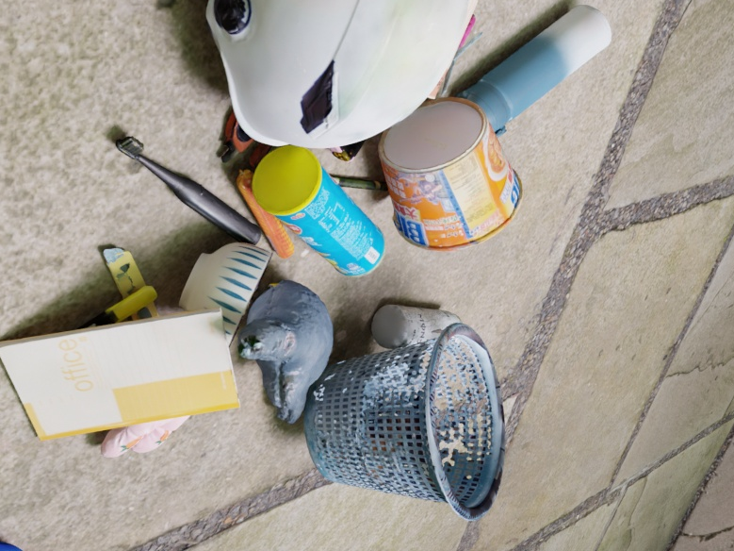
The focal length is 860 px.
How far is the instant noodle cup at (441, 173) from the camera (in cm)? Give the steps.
Edge pixels: (416, 109), (483, 240)
Real span across the line of sight ≈ 16.3 cm
Span in the image = sqrt((483 - 416)^2 + (240 - 109)^2) = 147 px
Distance from the camera = focal length * real span / span in the image = 860 * 16.3 / 147 = 95.4 cm
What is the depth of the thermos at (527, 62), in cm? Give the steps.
Edge pixels: (483, 111), (602, 13)
Real span across the line of sight ≈ 18.5 cm
Span in the image = sqrt((602 - 483)^2 + (111 - 13)^2) = 154 px
Distance from the camera = focal length * real span / span in the image = 860 * 18.5 / 154 = 103.3 cm
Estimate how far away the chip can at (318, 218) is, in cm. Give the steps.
Edge pixels: (263, 157), (375, 268)
Real span across the line of sight ≈ 16.4 cm
Span in the image = sqrt((375 - 263)^2 + (268 - 157)^2) = 158 px
Distance from the camera = focal length * real span / span in the image = 860 * 16.4 / 158 = 89.3 cm
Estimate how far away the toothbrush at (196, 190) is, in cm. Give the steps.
Edge pixels: (116, 140), (258, 241)
Real span across the line of sight ≈ 16.6 cm
Span in the image = sqrt((258 - 116)^2 + (241 - 140)^2) = 174 px
Distance from the camera = focal length * real span / span in the image = 860 * 16.6 / 174 = 82.0 cm
